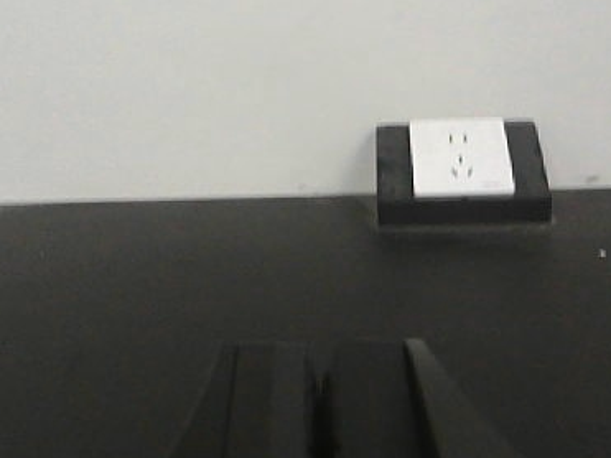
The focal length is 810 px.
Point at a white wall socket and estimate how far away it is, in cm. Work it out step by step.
Pixel: (460, 155)
Edge pixels: (411, 159), (509, 156)
Apparent size = sqrt((509 - 411)^2 + (159 - 156)^2) = 98 px
True size ≈ 8.1 cm
Depth = focal length * true size / apparent size = 810 * 8.1 / 98 = 66.9 cm
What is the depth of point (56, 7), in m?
0.749
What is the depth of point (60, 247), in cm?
64.7
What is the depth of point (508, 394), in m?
0.437
